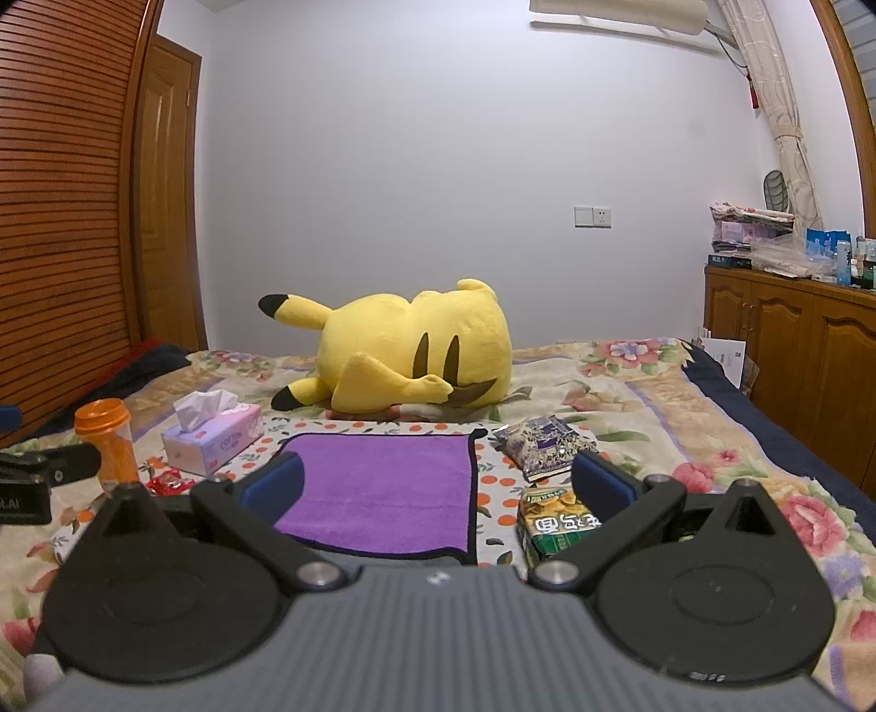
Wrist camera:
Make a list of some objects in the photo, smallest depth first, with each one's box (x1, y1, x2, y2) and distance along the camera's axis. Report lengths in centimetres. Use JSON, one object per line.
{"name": "green snack bag", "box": [517, 485, 600, 569], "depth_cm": 34.7}
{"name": "orange plastic bottle", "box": [74, 398, 139, 493], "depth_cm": 35.6}
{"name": "red candy wrapper", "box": [145, 468, 195, 496], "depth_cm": 44.6}
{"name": "purple towel", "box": [274, 429, 486, 563], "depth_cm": 46.5}
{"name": "pink tissue box", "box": [162, 404, 263, 476], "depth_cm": 48.4}
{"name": "yellow plush toy", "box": [259, 279, 511, 414], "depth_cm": 74.6}
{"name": "wooden door", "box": [747, 282, 814, 431], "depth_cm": 107.8}
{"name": "wooden door", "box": [704, 273, 750, 340], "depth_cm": 147.5}
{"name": "white wall socket", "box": [593, 208, 612, 227], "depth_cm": 165.0}
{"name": "wooden door", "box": [135, 36, 206, 351], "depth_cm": 167.6}

